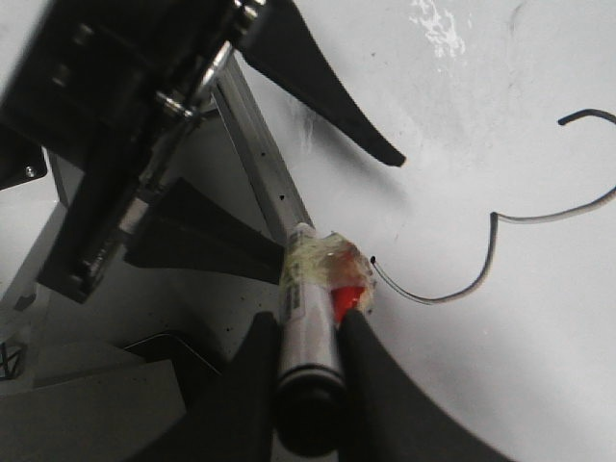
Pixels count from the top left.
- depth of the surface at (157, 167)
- 0.164 meters
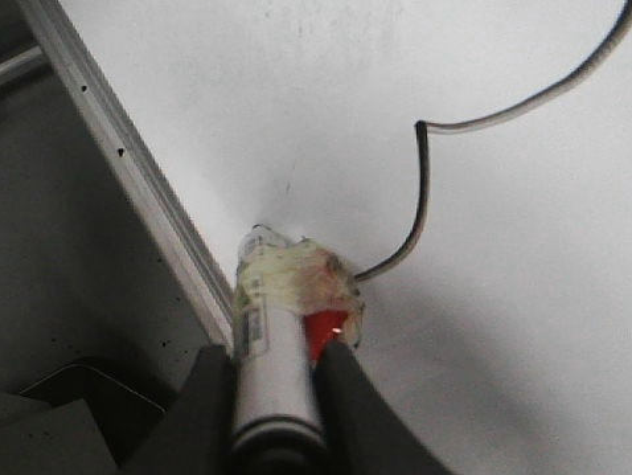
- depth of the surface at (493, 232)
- 0.172 meters
